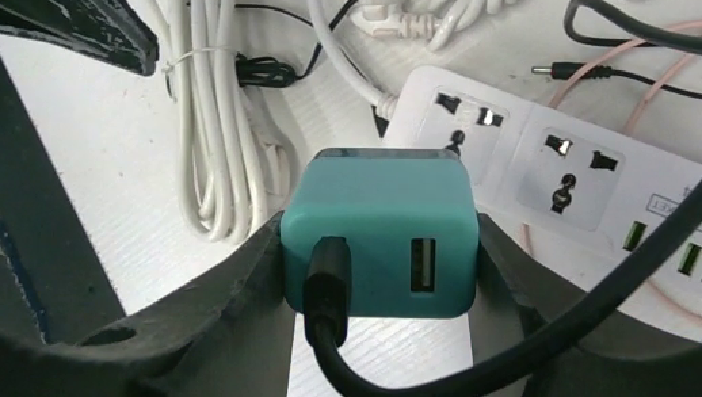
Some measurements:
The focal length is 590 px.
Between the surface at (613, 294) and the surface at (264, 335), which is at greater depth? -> The surface at (264, 335) is deeper.
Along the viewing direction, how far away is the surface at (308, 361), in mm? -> Roughly 318mm.
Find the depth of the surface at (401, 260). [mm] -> Somewhere near 118mm.
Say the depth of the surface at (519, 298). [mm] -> I'd estimate 89mm.
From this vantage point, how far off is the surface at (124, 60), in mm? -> 155mm or so.
